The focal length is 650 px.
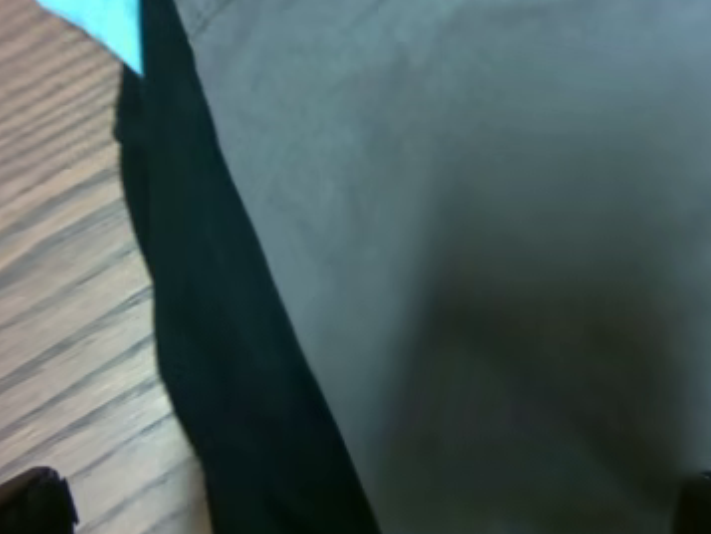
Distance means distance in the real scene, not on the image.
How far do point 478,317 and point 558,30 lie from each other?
0.054m

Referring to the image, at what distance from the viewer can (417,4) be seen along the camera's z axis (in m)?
0.117

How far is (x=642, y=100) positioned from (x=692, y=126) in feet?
0.033

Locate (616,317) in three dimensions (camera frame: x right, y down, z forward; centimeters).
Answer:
(4.7, 0.9, 11.5)

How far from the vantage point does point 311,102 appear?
12.2 cm

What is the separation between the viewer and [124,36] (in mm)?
149

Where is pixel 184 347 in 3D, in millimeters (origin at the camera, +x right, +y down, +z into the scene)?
(-36, 17, 136)

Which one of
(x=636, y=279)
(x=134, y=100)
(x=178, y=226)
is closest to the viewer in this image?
(x=636, y=279)

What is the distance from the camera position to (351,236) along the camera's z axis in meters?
0.123

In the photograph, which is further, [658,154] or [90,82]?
[90,82]

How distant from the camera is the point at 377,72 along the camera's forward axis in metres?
0.120

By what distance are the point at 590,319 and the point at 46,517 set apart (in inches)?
3.65

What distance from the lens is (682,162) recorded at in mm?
114

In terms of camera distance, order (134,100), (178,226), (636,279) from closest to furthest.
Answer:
(636,279)
(178,226)
(134,100)

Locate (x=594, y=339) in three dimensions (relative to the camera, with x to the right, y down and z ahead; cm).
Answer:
(4.3, 1.3, 11.6)

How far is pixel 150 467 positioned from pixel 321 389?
0.061m

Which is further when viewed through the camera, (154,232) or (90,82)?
(90,82)

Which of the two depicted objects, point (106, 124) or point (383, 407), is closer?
point (383, 407)

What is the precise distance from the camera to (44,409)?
0.162 m

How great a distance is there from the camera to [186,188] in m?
0.135

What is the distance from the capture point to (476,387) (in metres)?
0.120

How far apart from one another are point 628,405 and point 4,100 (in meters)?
0.163

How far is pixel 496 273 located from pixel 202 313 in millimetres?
60
